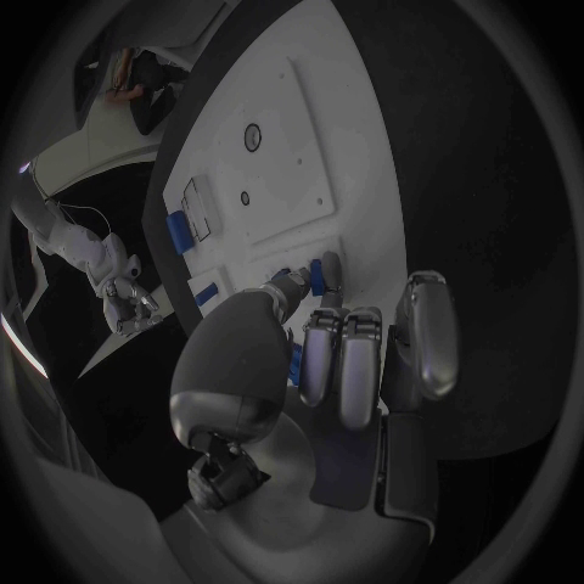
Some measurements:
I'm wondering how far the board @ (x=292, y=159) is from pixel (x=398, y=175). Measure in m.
0.086 m
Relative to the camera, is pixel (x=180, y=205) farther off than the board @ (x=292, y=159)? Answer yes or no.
yes
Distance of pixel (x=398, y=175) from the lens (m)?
0.101 m
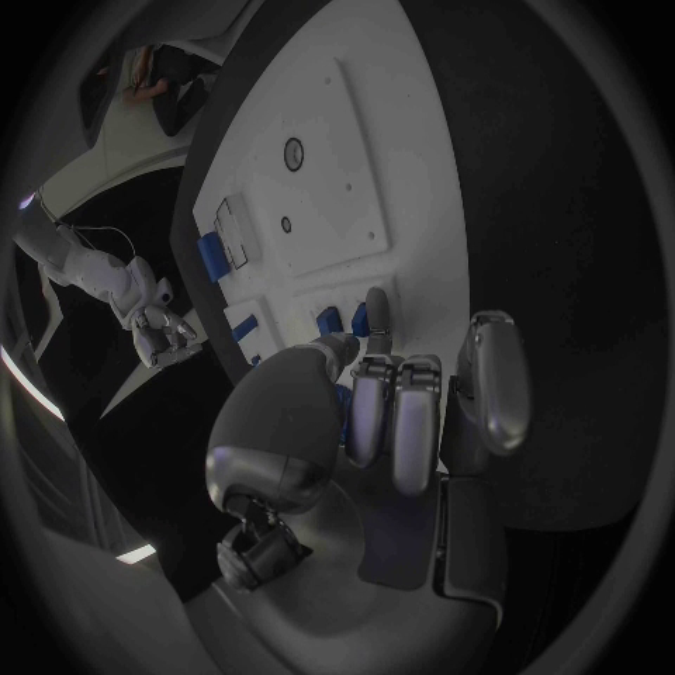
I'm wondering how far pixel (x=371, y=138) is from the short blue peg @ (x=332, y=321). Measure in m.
0.122 m
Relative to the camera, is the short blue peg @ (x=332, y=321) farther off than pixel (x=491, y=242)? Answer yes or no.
yes
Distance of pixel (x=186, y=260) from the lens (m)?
0.450 m
